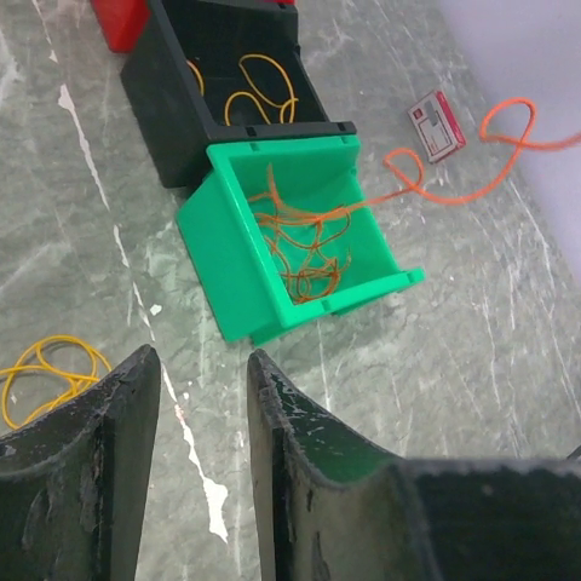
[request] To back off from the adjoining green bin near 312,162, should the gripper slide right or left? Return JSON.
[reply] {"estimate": "left"}
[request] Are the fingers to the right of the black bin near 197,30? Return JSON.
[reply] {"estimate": true}
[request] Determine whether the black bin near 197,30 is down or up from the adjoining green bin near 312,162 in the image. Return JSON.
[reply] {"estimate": "up"}
